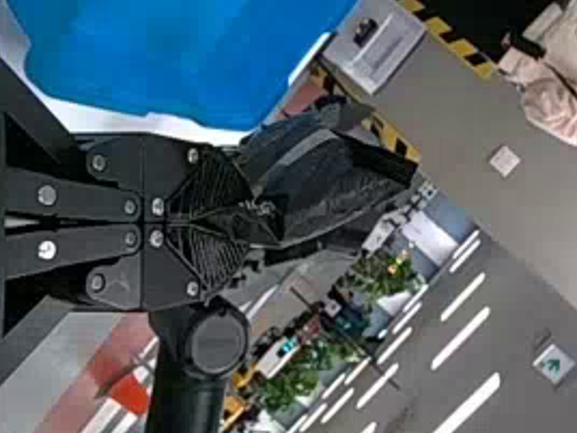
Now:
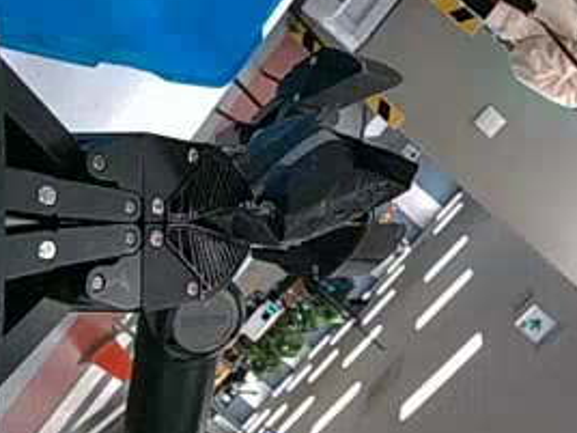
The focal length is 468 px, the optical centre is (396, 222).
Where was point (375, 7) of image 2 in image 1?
[393, 52]
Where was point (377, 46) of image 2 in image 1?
[395, 88]
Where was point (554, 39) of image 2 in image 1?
[563, 83]
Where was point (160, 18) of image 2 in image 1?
[198, 70]
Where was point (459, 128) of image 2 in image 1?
[475, 166]
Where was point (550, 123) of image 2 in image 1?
[564, 162]
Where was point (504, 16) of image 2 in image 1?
[516, 61]
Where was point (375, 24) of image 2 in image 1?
[393, 68]
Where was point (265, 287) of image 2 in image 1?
[281, 324]
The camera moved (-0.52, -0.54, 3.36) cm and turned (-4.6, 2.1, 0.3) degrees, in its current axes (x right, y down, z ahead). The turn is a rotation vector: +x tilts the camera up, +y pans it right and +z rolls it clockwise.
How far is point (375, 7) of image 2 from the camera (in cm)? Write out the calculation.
Match in image 1: (393, 52)
Lens distortion: small
Without the rotation = (393, 52) rotated by (4.6, -2.1, -0.3) degrees = (374, 8)
Disparity in x = 374 - 375 = -1 px, too small to triangulate
Depth ≈ 230.3 cm
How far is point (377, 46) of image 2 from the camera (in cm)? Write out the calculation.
Match in image 1: (395, 88)
Lens distortion: small
Without the rotation = (395, 88) rotated by (4.6, -2.1, -0.3) degrees = (377, 46)
Disparity in x = 377 - 377 = 0 px, too small to triangulate
Depth ≈ 243.2 cm
